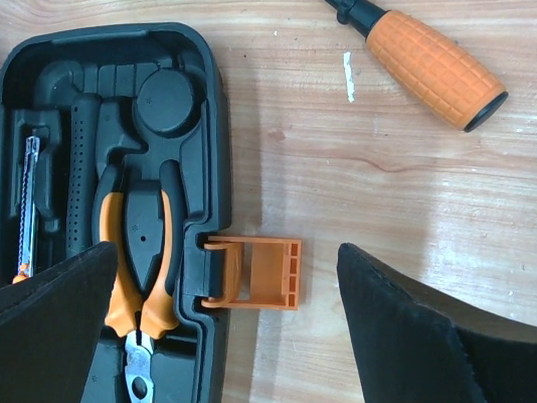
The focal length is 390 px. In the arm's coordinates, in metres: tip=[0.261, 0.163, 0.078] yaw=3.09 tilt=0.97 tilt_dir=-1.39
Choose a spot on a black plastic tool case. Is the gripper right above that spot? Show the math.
Black plastic tool case: at (139, 83)
Spot straight below the gripper: (261, 247)
Offset right in the picture ≈ -0.077 m
Offset up in the picture ≈ 0.095 m
Picture right, in the arm's axes = (cos(yaw), sin(yaw)) = (cos(3.09), sin(3.09)) = (-0.999, 0.052)
Picture up, in the arm's axes = (-sin(yaw), cos(yaw)) = (-0.052, -0.999)
Move = offset right × picture right + offset up × picture up = -0.077 × (-0.999, 0.052) + 0.095 × (-0.052, -0.999) = (0.072, -0.099) m
New position = tip + move = (0.261, 0.163) + (0.072, -0.099) = (0.333, 0.064) m
Length of the move = √(0.072² + (-0.099)²) = 0.122 m
Lined up (within 0.02 m)? 0.122 ≥ 0.02, so no
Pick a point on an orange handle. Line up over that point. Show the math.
Orange handle: at (126, 302)
Spot straight below the gripper: (261, 247)
Offset right in the picture ≈ -0.071 m
Offset up in the picture ≈ -0.030 m
Picture right, in the arm's axes = (cos(yaw), sin(yaw)) = (cos(3.09), sin(3.09)) = (-0.999, 0.052)
Picture up, in the arm's axes = (-sin(yaw), cos(yaw)) = (-0.052, -0.999)
Move = offset right × picture right + offset up × picture up = -0.071 × (-0.999, 0.052) + (-0.030) × (-0.052, -0.999) = (0.072, 0.026) m
New position = tip + move = (0.261, 0.163) + (0.072, 0.026) = (0.333, 0.189) m
Length of the move = √(0.072² + 0.026²) = 0.077 m
Lined up to begin with (within 0.02 m)? 0.077 ≥ 0.02, so no
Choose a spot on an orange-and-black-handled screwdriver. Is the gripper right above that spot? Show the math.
Orange-and-black-handled screwdriver: at (442, 76)
Spot straight below the gripper: (261, 247)
Offset right in the picture ≈ 0.083 m
Offset up in the picture ≈ 0.074 m
Picture right, in the arm's axes = (cos(yaw), sin(yaw)) = (cos(3.09), sin(3.09)) = (-0.999, 0.052)
Picture up, in the arm's axes = (-sin(yaw), cos(yaw)) = (-0.052, -0.999)
Move = offset right × picture right + offset up × picture up = 0.083 × (-0.999, 0.052) + 0.074 × (-0.052, -0.999) = (-0.087, -0.070) m
New position = tip + move = (0.261, 0.163) + (-0.087, -0.070) = (0.174, 0.093) m
Length of the move = √((-0.087)² + (-0.070)²) = 0.112 m
Lined up (within 0.02 m)? 0.112 ≥ 0.02, so no
